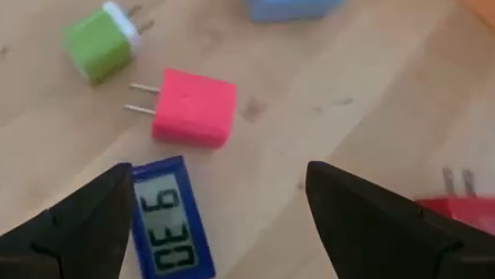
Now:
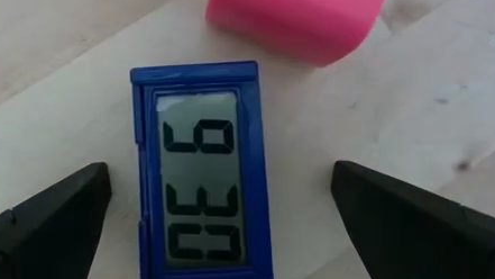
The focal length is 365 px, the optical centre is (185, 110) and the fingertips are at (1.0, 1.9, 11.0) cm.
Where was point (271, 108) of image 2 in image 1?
[195, 177]
